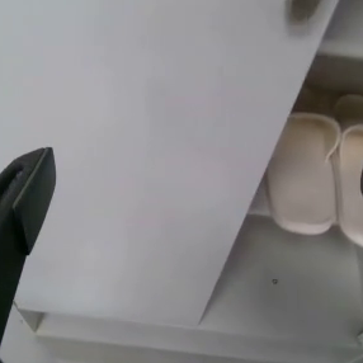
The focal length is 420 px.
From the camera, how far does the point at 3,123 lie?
1.037 feet

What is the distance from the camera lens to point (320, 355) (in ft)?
1.922

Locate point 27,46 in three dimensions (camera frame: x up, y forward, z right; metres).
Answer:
(0.085, 0.261, -0.097)

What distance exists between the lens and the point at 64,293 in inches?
20.50

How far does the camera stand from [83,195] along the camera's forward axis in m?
0.370

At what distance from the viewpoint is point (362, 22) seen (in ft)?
0.868

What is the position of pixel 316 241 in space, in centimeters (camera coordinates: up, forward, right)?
(-8.2, 56.5, 18.4)

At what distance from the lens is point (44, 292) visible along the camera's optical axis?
0.522 meters

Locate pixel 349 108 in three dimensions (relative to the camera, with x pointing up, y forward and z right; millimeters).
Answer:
(77, 439, 178)

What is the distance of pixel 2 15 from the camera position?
0.247 m

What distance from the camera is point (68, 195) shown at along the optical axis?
37.3cm

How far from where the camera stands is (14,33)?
0.255 m
